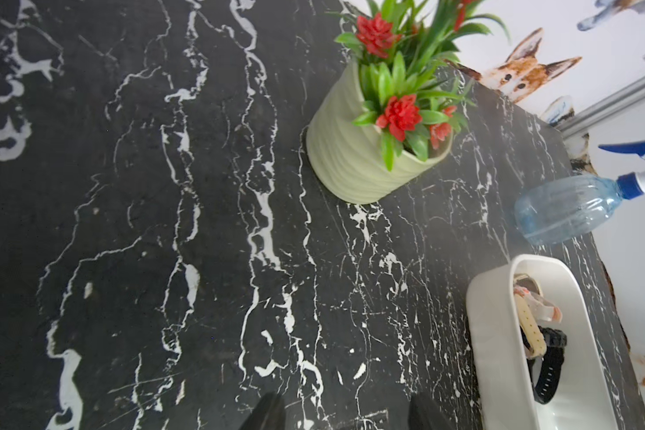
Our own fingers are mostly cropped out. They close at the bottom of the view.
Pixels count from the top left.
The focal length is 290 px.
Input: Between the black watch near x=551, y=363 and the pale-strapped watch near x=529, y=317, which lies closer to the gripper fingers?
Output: the pale-strapped watch
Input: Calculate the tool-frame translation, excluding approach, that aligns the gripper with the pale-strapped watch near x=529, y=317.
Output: 0.185 m right, 0.113 m down
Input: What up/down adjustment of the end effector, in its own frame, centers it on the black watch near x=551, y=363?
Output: 0.201 m down
